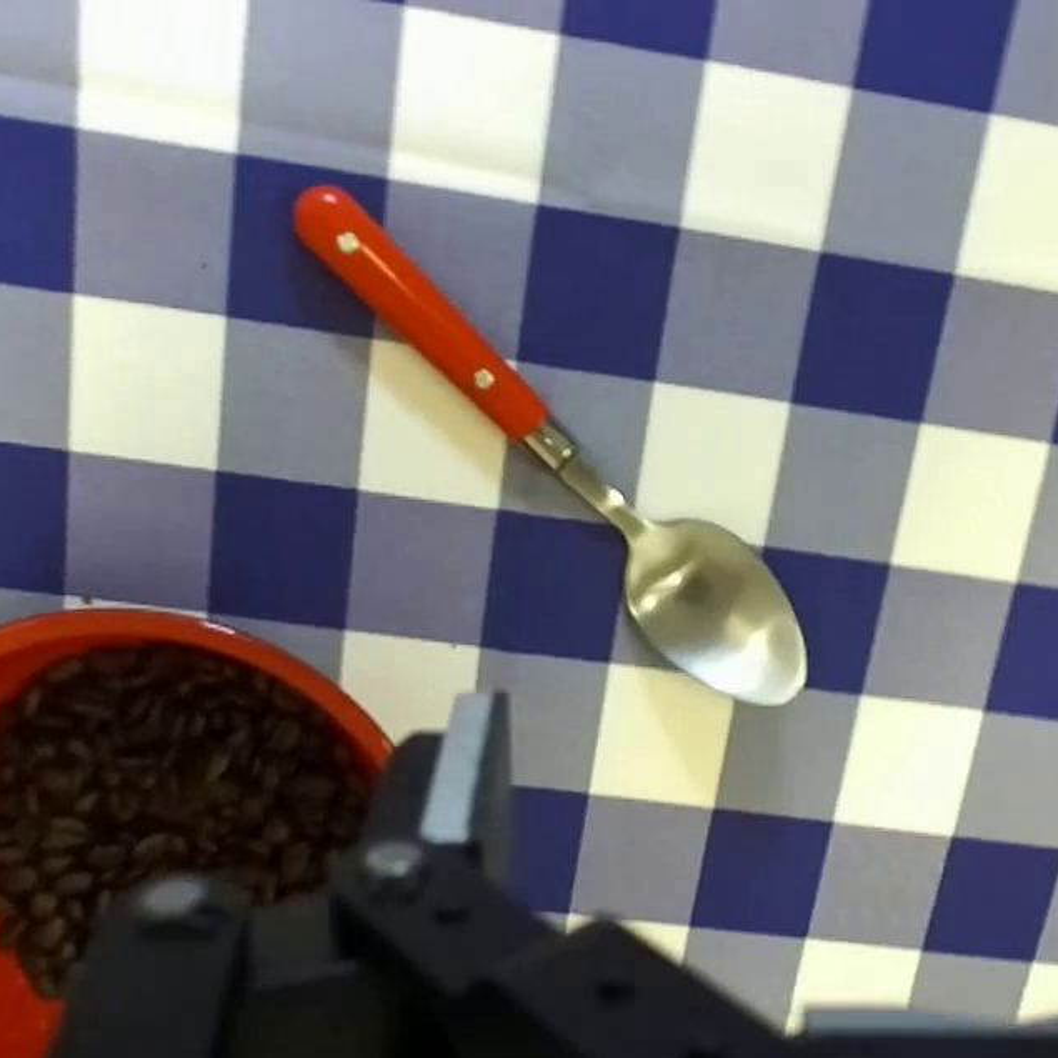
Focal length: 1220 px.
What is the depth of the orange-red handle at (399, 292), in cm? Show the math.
Physical size ≈ 8.6 cm
Endpoints: (301, 194), (536, 429)
Apparent size = √((536 - 301)² + (429 - 194)²) = 332 px
Depth = focal length · physical size / apparent size = 1220 · 8.6 / 332 = 31.6 cm
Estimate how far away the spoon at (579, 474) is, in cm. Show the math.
Physical size ≈ 20.0 cm
Endpoints: (301, 196), (797, 692)
Apparent size = √((797 - 301)² + (692 - 196)²) = 701 px
Depth = focal length · physical size / apparent size = 1220 · 20.0 / 701 = 34.8 cm
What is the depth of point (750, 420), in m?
0.355
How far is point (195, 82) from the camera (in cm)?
32.0
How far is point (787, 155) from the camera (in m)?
0.334
